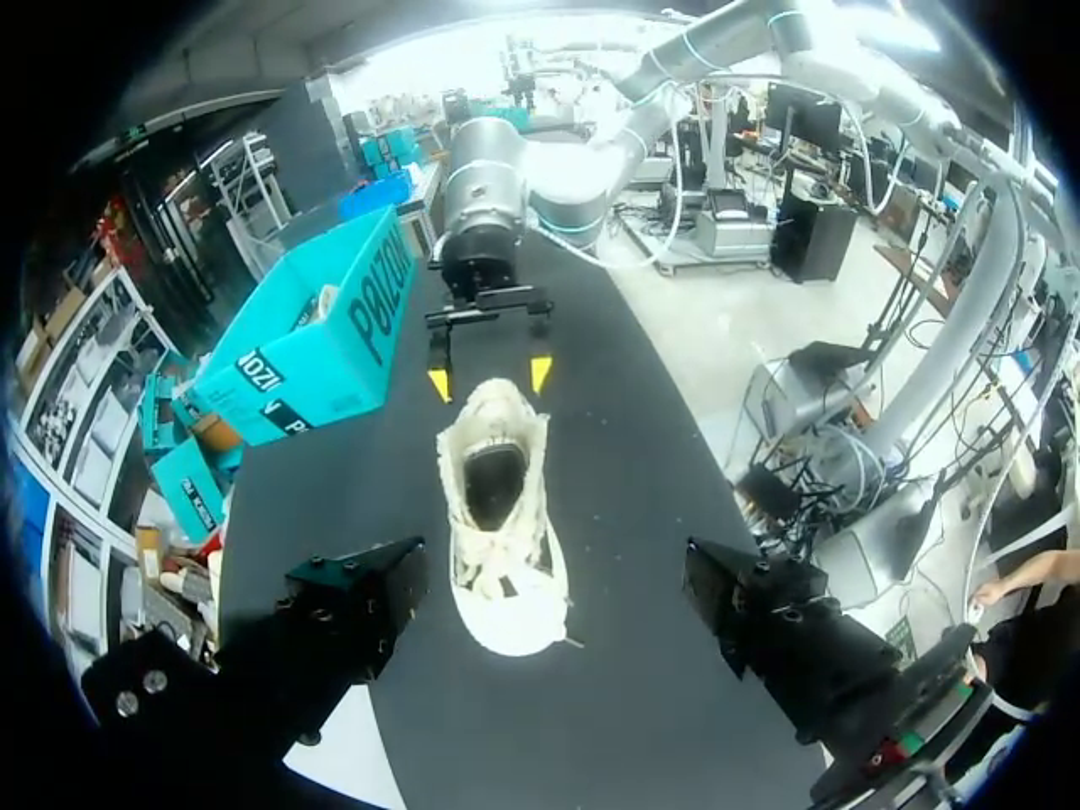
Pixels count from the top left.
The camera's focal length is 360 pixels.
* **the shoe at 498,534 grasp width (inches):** 2.8
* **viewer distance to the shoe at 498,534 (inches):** 9.3
